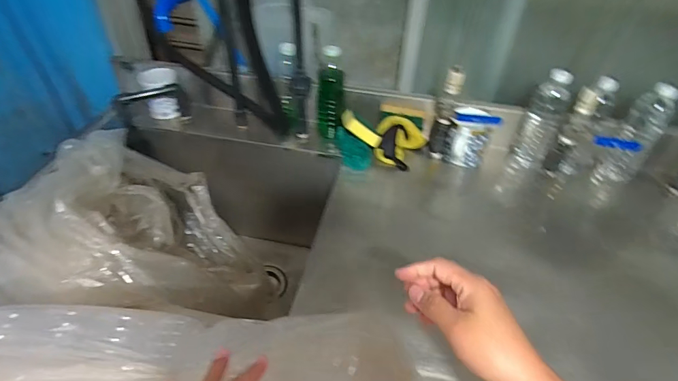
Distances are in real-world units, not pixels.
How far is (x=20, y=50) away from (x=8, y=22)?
0.195ft

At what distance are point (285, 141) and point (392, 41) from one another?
0.352m

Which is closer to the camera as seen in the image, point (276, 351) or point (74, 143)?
point (276, 351)

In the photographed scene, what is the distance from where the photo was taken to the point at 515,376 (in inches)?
11.49

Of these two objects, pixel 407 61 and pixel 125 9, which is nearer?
pixel 407 61

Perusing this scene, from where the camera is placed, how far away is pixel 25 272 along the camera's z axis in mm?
548

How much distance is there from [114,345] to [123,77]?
0.857 meters

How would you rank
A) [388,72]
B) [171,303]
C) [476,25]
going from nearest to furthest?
[171,303] < [476,25] < [388,72]

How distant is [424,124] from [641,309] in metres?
0.539

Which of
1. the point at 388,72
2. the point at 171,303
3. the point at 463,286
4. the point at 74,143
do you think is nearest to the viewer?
the point at 463,286

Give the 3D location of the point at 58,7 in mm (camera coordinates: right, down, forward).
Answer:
(-710, -465, 1017)

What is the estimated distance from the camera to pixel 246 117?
0.971m

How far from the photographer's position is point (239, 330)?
0.402 metres

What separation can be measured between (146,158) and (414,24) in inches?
25.86

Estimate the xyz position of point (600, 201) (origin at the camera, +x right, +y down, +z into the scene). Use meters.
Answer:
(0.575, 0.025, 0.883)

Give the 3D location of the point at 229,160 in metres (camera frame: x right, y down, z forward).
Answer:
(-0.313, -0.084, 1.140)

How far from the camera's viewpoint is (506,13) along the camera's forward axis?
0.833 m

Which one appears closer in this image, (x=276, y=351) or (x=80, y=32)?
(x=276, y=351)

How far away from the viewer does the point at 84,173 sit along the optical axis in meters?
0.669

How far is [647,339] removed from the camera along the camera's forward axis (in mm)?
631

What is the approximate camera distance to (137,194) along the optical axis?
2.630 feet

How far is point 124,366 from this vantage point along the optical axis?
1.170 ft

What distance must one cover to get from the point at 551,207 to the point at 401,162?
38.2cm
